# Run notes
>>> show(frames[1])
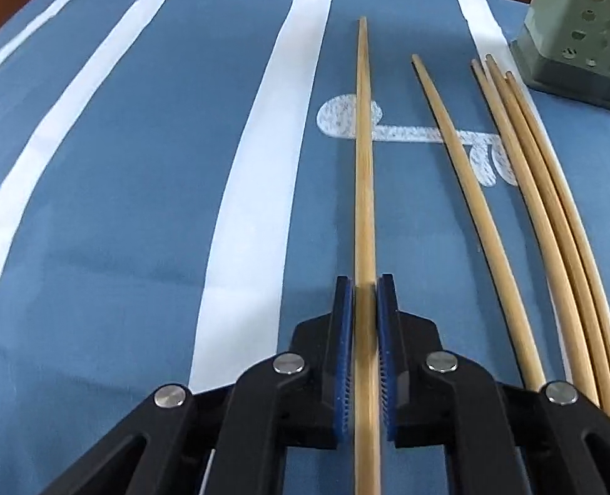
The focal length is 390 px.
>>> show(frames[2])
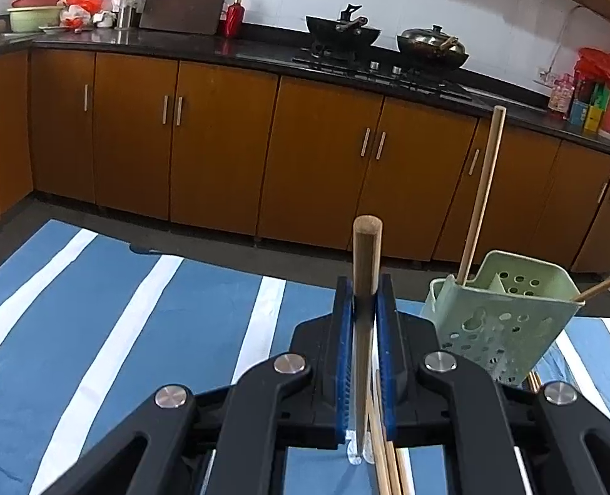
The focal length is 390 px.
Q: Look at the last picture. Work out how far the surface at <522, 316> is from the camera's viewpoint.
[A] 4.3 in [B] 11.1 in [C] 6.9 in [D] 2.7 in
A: B
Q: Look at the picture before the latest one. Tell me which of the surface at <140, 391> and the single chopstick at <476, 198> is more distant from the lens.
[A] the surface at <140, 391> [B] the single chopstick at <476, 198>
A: B
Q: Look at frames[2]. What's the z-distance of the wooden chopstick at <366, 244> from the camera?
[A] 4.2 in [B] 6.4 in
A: A
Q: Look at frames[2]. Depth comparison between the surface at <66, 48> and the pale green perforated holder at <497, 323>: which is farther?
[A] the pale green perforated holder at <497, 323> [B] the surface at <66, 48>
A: B
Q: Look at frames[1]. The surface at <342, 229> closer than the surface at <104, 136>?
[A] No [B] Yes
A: B
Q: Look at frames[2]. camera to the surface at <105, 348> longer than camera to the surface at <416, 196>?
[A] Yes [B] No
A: B
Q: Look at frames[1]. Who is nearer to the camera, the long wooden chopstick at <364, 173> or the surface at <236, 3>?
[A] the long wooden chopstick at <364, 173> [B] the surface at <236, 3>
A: A
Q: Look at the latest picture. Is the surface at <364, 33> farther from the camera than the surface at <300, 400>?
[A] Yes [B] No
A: A
